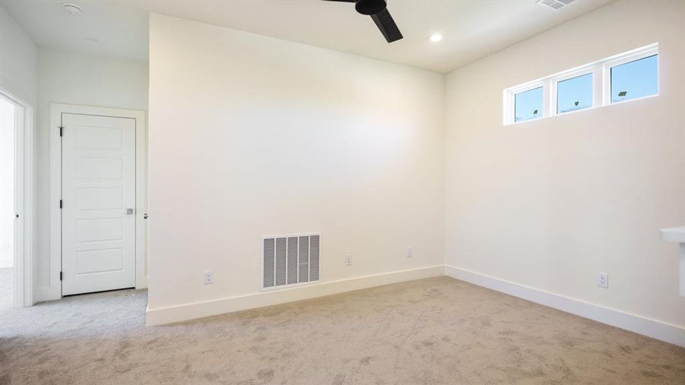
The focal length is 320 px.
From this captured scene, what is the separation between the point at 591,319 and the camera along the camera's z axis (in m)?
2.82

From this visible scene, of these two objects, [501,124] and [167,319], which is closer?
[167,319]

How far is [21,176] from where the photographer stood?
3.17 metres

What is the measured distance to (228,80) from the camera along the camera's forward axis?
10.1 ft

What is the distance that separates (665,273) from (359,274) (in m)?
2.66

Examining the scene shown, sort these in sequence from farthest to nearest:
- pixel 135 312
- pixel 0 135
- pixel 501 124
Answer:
pixel 0 135, pixel 501 124, pixel 135 312

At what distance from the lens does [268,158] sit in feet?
10.7

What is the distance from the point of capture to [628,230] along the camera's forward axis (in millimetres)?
2635

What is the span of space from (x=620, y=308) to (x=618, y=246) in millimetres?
528

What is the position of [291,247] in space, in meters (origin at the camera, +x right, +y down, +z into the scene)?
(-0.55, 0.58, 3.36)

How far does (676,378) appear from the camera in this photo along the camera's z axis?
193cm

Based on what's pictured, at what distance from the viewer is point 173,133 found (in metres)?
2.87

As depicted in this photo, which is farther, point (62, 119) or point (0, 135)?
point (0, 135)

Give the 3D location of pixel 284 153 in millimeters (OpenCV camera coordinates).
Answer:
(-619, -418, 3340)

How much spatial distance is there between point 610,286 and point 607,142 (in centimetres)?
126

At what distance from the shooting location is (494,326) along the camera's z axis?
2684 millimetres

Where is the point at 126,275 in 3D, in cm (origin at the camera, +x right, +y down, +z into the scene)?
(-258, 99, 376)

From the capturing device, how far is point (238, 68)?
10.3ft

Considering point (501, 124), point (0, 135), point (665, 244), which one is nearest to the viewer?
point (665, 244)

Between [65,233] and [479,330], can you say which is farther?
[65,233]

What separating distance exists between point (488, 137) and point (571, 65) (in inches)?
41.9

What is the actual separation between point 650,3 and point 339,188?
3.07 meters

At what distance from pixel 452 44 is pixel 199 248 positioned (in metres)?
3.37
